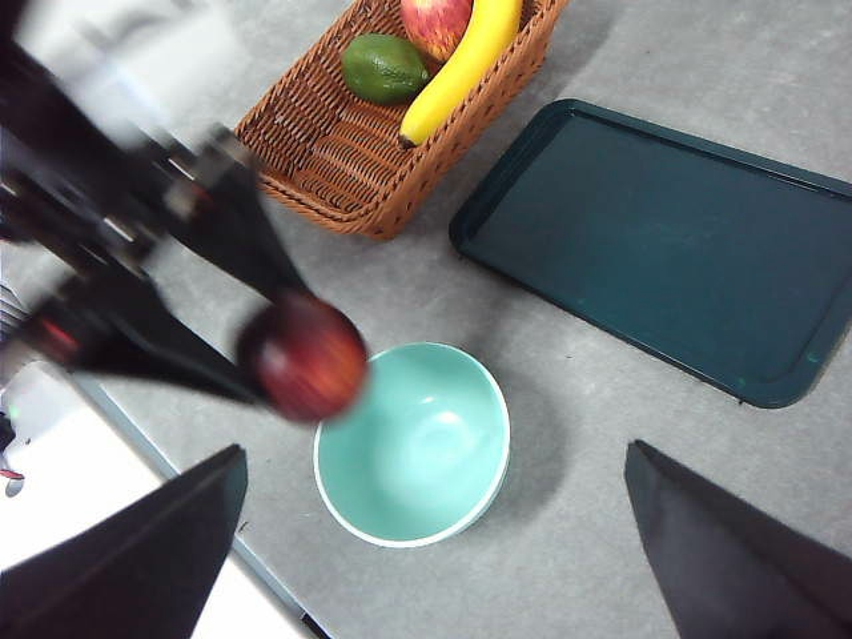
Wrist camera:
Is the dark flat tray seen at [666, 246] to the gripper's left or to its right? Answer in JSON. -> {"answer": "right"}
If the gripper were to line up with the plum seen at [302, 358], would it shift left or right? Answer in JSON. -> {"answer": "left"}
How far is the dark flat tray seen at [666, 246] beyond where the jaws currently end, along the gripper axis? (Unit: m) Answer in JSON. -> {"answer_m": 0.29}
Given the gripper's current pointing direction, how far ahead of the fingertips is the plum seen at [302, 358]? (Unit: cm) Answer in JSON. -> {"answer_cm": 10}
